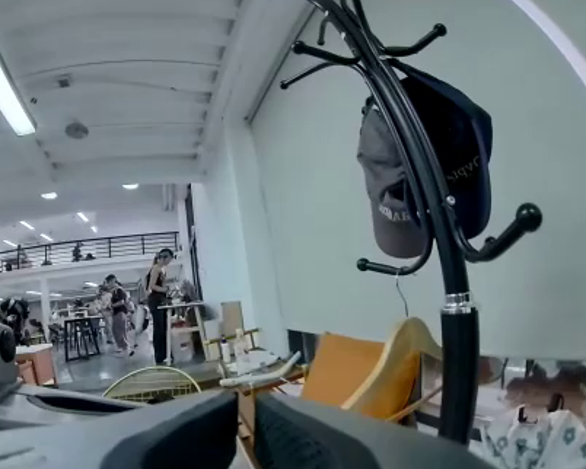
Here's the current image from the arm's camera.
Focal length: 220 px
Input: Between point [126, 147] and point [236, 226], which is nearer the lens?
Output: Point [236, 226].
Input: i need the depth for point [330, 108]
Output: Roughly 1.14 meters.
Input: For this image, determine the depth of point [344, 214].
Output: Roughly 1.08 meters.
